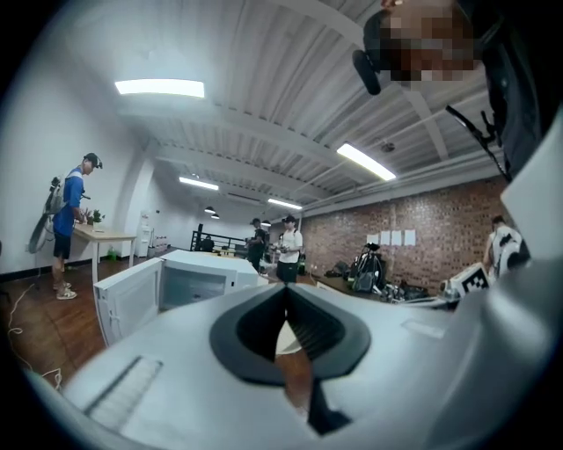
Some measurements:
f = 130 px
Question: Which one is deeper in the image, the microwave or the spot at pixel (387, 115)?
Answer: the spot at pixel (387, 115)

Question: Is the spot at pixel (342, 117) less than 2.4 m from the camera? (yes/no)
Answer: yes

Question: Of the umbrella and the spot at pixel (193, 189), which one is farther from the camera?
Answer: no umbrella visible

